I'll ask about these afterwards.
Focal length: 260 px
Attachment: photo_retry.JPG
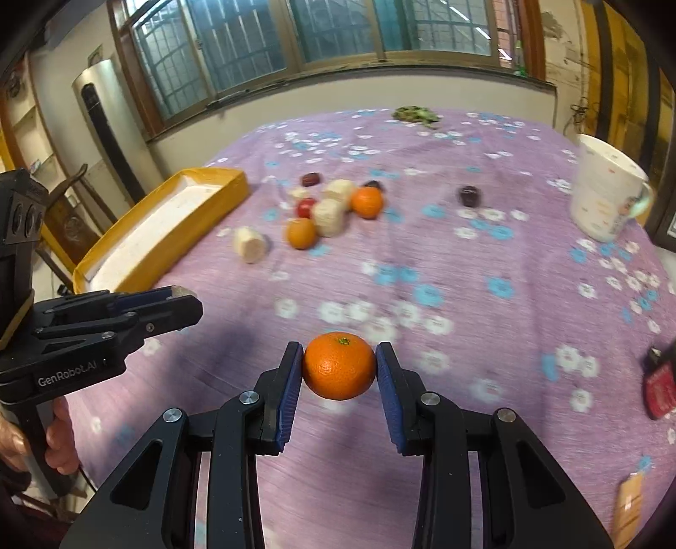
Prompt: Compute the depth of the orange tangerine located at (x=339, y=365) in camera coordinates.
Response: roughly 10.4 centimetres

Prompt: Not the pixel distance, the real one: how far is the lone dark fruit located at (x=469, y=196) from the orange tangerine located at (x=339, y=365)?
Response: roughly 24.0 centimetres

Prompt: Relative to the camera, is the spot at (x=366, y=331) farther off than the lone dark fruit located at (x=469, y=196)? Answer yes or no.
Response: no

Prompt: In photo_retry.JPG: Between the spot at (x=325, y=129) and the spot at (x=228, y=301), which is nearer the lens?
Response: the spot at (x=228, y=301)

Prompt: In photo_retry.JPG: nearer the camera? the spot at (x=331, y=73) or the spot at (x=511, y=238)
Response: the spot at (x=511, y=238)

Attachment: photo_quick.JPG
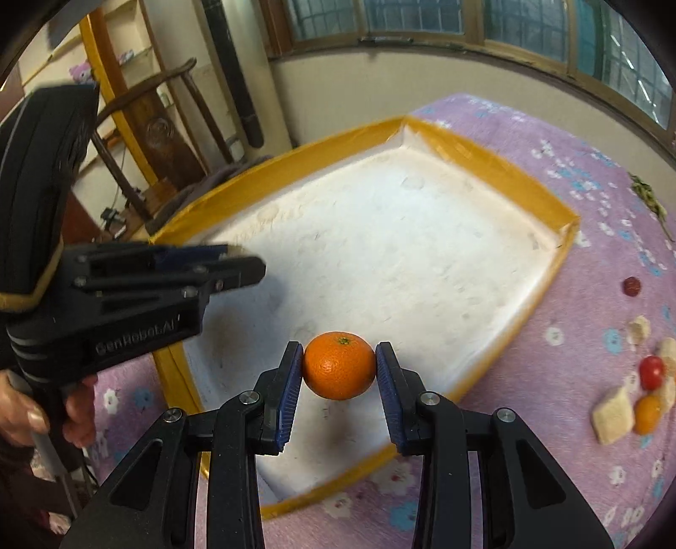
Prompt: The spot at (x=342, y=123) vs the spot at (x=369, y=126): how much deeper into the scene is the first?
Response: roughly 123.8 centimetres

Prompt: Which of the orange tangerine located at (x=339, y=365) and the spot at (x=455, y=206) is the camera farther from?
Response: the spot at (x=455, y=206)

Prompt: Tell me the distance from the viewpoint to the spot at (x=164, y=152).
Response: roughly 59.4 centimetres

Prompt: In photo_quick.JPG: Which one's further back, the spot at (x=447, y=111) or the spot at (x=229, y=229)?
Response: the spot at (x=447, y=111)

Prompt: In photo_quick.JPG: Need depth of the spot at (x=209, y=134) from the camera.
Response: roughly 143.4 centimetres

